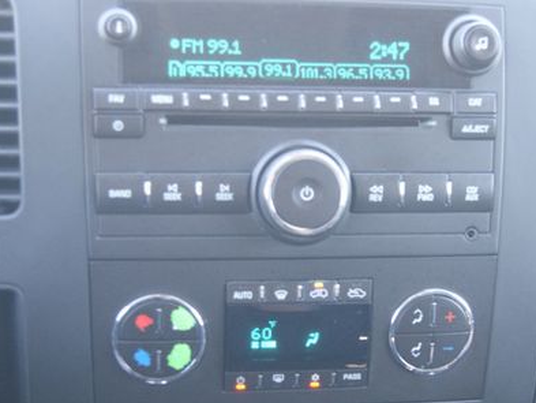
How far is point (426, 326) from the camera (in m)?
0.515
